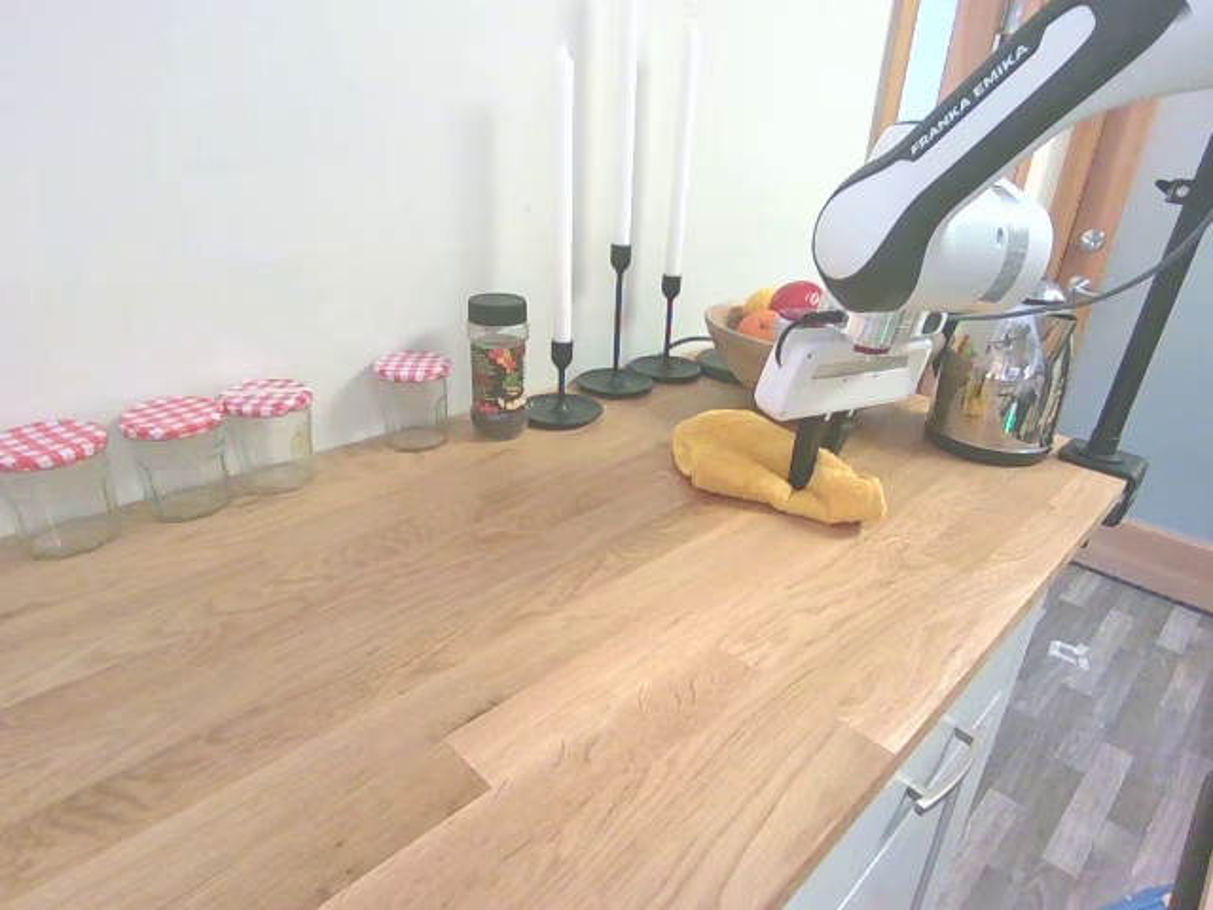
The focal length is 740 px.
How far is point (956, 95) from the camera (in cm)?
44.6
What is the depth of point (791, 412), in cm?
65.9
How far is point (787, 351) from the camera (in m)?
0.636
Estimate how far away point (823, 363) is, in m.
0.653
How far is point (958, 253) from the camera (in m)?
0.503
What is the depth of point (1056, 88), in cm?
39.6
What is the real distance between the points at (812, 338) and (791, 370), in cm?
3.3
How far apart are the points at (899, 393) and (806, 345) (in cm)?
17.2
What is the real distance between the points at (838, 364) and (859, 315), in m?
0.050
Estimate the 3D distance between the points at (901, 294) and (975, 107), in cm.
12.3
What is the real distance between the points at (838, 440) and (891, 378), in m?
0.078
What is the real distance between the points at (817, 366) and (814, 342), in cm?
3.0
